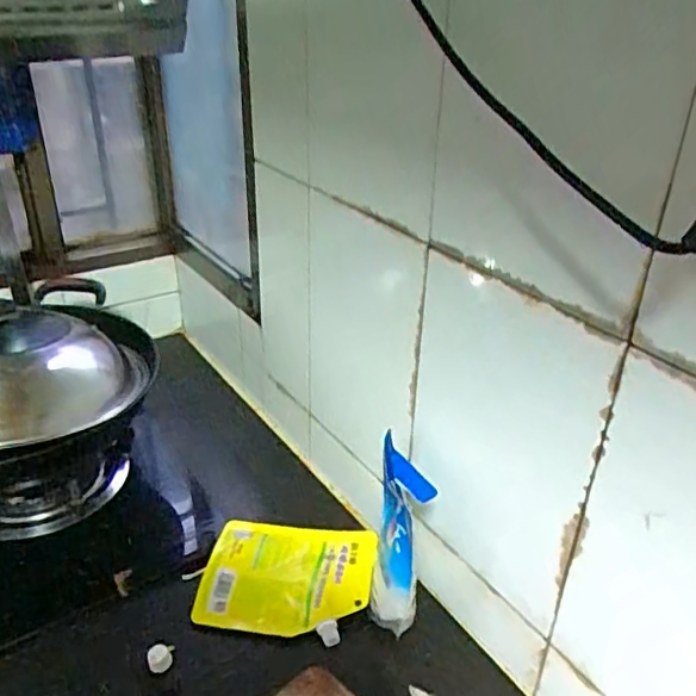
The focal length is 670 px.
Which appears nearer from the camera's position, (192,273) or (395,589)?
(395,589)

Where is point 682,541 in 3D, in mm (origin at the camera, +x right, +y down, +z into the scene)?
(223, 129, 445)

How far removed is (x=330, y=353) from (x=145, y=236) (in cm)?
38.4

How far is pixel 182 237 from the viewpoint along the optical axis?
114.1cm

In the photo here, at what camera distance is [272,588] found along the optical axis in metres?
0.70

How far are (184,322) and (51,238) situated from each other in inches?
12.96

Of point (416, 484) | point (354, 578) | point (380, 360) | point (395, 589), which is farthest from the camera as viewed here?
point (380, 360)

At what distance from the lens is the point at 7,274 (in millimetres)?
1057

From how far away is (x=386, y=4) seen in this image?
72.1 centimetres

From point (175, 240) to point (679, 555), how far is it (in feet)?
3.07

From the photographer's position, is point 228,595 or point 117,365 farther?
point 117,365

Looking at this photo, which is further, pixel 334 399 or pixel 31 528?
pixel 334 399

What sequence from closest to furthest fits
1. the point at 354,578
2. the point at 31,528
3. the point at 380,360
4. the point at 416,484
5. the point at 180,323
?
the point at 416,484, the point at 354,578, the point at 31,528, the point at 380,360, the point at 180,323

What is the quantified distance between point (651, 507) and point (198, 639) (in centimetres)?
45.4

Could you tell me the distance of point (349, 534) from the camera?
76.1 centimetres

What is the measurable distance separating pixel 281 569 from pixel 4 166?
0.84 meters

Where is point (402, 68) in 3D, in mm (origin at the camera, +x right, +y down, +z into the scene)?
(66, -342, 817)

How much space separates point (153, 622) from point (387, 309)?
0.56m

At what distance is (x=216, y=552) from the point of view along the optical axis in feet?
2.42

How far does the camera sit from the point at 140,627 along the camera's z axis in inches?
26.63

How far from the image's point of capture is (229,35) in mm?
712

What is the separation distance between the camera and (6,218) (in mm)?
1272

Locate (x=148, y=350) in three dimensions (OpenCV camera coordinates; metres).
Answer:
(-0.293, 0.004, 0.980)
